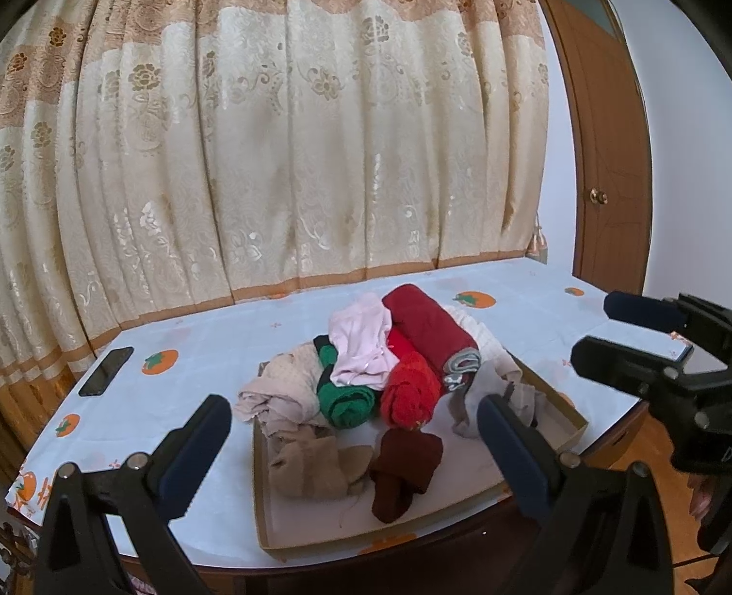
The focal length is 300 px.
- how much behind the shallow cardboard drawer near 261,495 is the black phone near 107,371
(A) 20.2 centimetres (B) 41.8 centimetres
- (A)
- how much behind pixel 332,459 is the patterned curtain near 313,175
(A) 35.3 centimetres (B) 23.7 centimetres (C) 15.8 centimetres
- (A)
- how much behind pixel 162,279 is pixel 566,172
(A) 23.8 centimetres (B) 222.5 centimetres (C) 105.6 centimetres (D) 50.2 centimetres
- (A)
- how much behind pixel 487,498 is pixel 242,372
(A) 10.9 centimetres (B) 21.7 centimetres
- (B)
- how much behind pixel 330,390 is pixel 196,123
(A) 10.0 centimetres (B) 5.6 centimetres (C) 31.1 centimetres (D) 17.6 centimetres
- (D)
- Give me the range from the camera to the white tablecloth near 192,359.
(A) 43.9 centimetres (B) 4.4 centimetres (C) 20.5 centimetres (D) 9.5 centimetres
- (A)
- what's the real distance the white tablecloth near 192,359 to the black phone near 107,371
(A) 21.1 centimetres (B) 14.2 centimetres
- (A)
